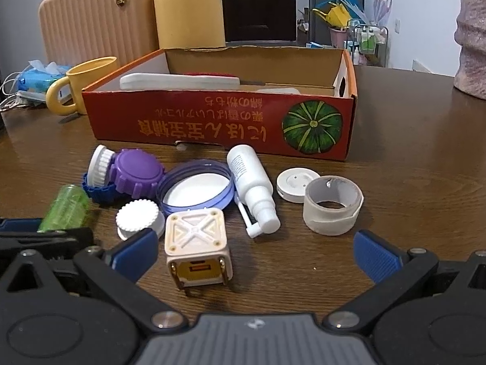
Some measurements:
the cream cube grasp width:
3.8cm
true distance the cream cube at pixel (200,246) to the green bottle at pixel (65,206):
12.7cm
